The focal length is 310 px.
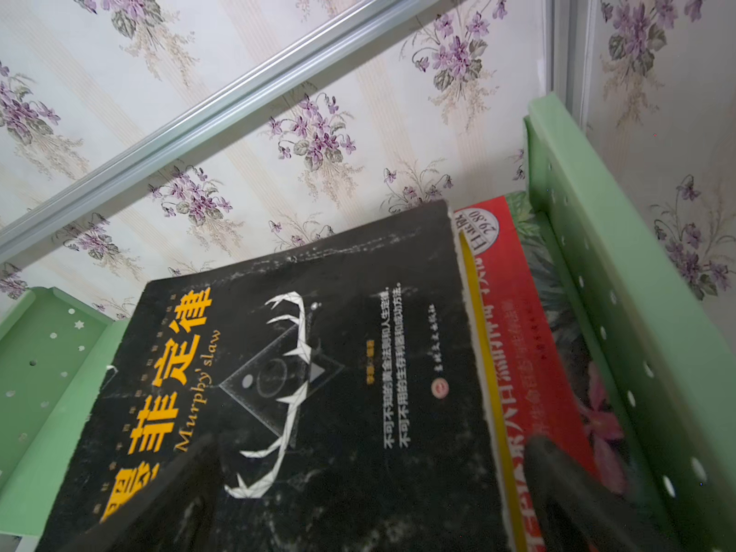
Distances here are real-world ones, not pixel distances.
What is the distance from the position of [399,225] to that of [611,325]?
0.308ft

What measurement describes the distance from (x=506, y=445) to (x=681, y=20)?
0.33 meters

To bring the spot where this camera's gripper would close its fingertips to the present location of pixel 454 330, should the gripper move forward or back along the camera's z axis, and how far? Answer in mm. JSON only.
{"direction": "forward", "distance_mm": 21}

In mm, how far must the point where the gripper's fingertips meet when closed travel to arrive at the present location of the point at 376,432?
16

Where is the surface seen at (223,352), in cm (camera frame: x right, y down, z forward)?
(-7.7, 3.8, 16.5)

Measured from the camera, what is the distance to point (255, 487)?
12.0cm

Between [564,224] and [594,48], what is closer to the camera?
[564,224]

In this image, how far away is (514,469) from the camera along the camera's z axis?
9.7 cm

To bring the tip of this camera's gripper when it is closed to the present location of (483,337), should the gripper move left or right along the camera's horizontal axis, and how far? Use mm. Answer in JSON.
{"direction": "right", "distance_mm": 45}

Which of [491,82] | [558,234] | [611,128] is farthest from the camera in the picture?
[491,82]

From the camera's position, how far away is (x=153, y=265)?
603mm

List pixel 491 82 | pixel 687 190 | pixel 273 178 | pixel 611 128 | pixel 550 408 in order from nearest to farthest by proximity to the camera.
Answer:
1. pixel 550 408
2. pixel 687 190
3. pixel 611 128
4. pixel 491 82
5. pixel 273 178

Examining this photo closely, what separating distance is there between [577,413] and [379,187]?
1.474ft

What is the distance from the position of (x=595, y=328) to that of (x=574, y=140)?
0.07m

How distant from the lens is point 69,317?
0.43 meters

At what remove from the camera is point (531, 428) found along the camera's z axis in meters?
0.12

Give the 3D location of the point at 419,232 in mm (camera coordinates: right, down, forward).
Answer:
(25, -20, 150)

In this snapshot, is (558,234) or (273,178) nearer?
(558,234)

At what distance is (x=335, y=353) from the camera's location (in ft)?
0.45

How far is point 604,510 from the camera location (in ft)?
0.20

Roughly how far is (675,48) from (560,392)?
11.93 inches

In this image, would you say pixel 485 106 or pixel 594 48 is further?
pixel 485 106

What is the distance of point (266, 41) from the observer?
0.38m

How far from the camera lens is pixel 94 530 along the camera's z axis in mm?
60

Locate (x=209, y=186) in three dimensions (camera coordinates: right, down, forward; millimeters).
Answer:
(-261, -136, 506)

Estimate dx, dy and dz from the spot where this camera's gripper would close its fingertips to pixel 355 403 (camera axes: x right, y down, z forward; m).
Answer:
(-0.005, -0.004, 0.025)

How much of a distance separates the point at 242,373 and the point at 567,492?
0.14 metres
